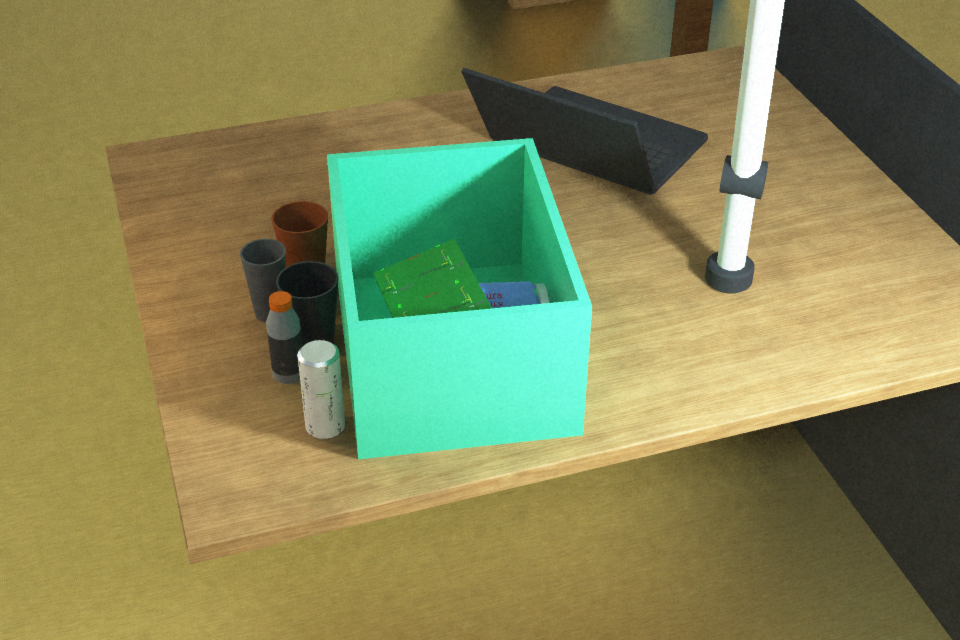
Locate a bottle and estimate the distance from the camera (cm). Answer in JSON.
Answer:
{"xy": [283, 338], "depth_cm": 179.5}

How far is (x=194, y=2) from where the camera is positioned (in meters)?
4.333

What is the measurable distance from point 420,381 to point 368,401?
0.071m

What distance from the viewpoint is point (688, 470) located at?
2.679m

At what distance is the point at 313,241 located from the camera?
1970 mm

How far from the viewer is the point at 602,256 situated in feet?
6.833

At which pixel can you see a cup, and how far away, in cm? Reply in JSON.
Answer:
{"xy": [302, 231], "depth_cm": 203.9}

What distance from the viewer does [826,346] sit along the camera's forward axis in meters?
1.913

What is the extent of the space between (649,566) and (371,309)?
84.8cm

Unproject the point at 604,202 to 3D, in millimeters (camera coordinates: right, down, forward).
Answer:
(207, -195, 2201)

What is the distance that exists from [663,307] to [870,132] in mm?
589

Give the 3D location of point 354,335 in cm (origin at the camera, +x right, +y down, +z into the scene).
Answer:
(-15.2, 1.9, 160.2)

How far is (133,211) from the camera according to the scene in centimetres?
217.6

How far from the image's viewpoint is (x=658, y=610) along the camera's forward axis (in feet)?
7.887

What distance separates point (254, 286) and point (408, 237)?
9.73 inches

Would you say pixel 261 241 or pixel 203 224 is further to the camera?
pixel 203 224

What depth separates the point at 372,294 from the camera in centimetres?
200.1

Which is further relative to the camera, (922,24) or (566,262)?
(922,24)

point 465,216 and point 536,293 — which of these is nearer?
point 536,293
